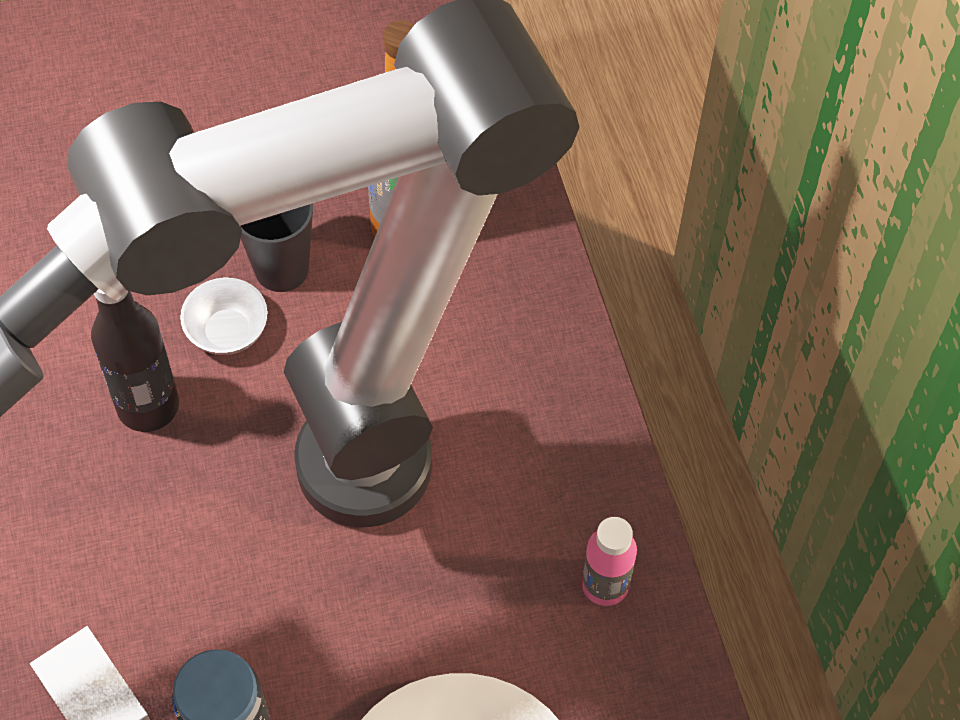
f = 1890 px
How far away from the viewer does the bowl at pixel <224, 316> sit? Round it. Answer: The estimated depth of the bowl at pixel <224, 316> from the camera is 1.8 meters.
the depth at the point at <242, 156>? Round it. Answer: The point at <242, 156> appears at a camera distance of 1.3 meters.
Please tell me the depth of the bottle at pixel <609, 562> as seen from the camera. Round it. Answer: From the lens, the bottle at pixel <609, 562> is about 1.6 meters away.
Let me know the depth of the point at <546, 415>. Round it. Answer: The camera is separated from the point at <546, 415> by 1.8 meters.
